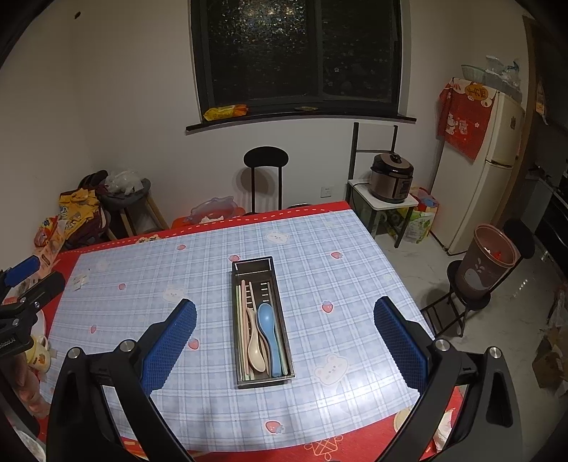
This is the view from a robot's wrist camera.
- Judging by depth only, is the spot at (277, 105) nearer to the viewer than the spot at (159, 124)? Write 1 for yes and 0 for no.
- 0
- Judging by depth only, is the spot at (356, 268) nearer to the viewer than the spot at (319, 155)? Write 1 for yes and 0 for no.
- 1
- Judging by depth only, is the spot at (300, 271) nearer to the viewer than the spot at (432, 273)? Write 1 for yes and 0 for no.
- 1
- What depth does the camera see the spot at (262, 64) at?
- About 1051 millimetres
- Q: distance between the spot at (277, 105) and the spot at (159, 124)?
- About 729 millimetres
- Find the real distance, not the image one, between the spot at (432, 273) and the spot at (356, 268).
- About 1297 millimetres
